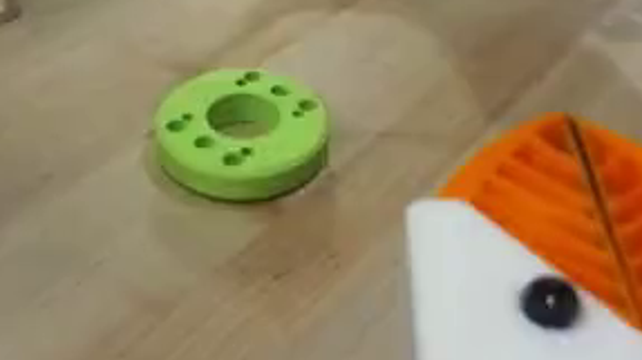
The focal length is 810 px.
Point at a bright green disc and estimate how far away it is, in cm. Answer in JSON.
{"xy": [238, 124], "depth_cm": 43.7}
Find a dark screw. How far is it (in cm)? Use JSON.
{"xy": [546, 300], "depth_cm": 11.2}
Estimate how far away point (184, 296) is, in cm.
35.0
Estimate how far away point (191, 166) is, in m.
0.386
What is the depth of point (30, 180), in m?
0.395
